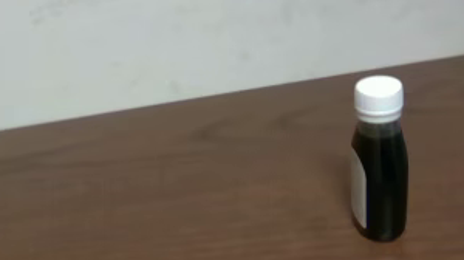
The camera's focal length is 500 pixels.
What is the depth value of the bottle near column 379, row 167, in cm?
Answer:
Around 32.9 cm.
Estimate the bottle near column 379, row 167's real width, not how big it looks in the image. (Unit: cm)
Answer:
Around 3.5 cm.
